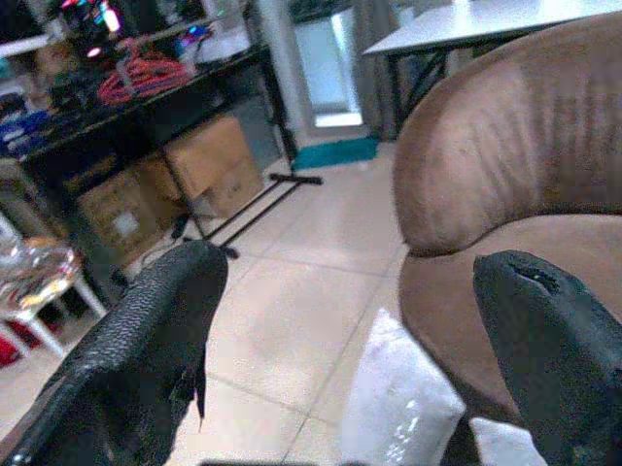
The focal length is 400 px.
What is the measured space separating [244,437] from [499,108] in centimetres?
98.2

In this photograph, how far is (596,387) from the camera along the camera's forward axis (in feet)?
0.20

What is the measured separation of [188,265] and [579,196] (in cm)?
95.4

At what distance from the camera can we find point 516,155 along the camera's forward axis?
0.82 m

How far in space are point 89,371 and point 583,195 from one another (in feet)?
3.21

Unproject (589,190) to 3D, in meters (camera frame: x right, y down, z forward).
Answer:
(0.564, -0.088, 0.821)

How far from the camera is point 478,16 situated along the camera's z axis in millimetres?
1171

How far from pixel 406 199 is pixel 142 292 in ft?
2.48

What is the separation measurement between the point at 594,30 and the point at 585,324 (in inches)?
38.33

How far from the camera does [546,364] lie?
7.4 cm

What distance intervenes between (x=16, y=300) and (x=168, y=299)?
5.101 ft

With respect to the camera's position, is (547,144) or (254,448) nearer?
(547,144)

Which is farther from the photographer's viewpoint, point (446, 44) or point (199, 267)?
point (446, 44)

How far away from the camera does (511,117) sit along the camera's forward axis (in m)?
0.81

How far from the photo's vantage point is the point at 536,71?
31.83 inches

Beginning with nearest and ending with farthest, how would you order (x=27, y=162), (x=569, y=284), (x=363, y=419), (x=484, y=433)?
(x=569, y=284) → (x=484, y=433) → (x=363, y=419) → (x=27, y=162)

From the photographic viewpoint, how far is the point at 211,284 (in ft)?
0.29

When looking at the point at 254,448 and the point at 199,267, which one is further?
the point at 254,448

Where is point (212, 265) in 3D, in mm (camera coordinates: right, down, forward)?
(-24, 8, 92)

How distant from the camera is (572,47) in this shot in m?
0.79

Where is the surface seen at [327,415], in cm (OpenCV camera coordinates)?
(2.5, 46.5, 101.4)

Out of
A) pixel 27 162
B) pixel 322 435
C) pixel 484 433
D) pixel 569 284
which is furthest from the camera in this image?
pixel 27 162

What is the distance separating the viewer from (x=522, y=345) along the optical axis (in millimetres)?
82
